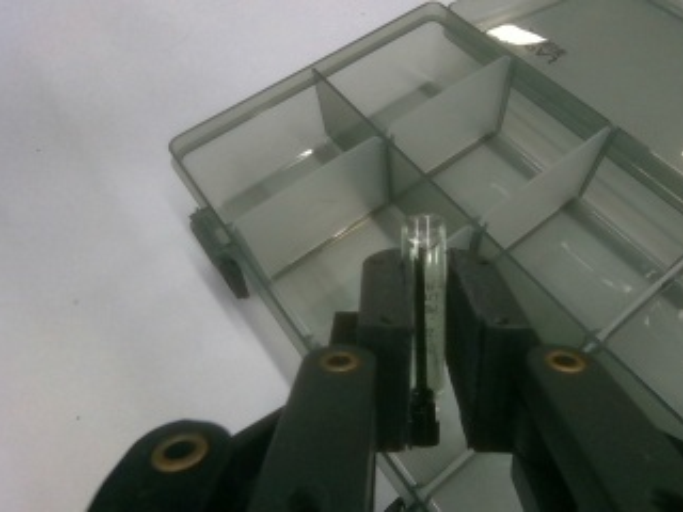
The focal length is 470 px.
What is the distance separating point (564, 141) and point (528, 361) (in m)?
0.162

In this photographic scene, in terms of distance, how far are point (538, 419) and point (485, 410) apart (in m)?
0.014

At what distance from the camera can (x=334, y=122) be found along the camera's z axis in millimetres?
200

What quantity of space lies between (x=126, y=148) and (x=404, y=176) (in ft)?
0.477

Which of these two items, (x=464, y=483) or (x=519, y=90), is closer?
(x=464, y=483)

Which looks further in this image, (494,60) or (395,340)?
(494,60)

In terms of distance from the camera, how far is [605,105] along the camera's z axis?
0.695ft

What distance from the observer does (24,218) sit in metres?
0.221

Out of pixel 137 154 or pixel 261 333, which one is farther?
pixel 137 154

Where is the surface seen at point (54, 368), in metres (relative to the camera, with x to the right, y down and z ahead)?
(-0.108, 0.042, 0.184)

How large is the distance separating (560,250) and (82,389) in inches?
7.45

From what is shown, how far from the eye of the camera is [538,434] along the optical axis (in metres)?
0.062

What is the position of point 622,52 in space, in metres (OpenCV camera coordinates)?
(0.145, -0.106, 0.227)

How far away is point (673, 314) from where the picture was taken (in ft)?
0.527

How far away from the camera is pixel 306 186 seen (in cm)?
15.8

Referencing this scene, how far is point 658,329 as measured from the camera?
0.522 ft

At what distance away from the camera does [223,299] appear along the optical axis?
0.189 meters

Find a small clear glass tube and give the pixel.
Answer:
(423,242)
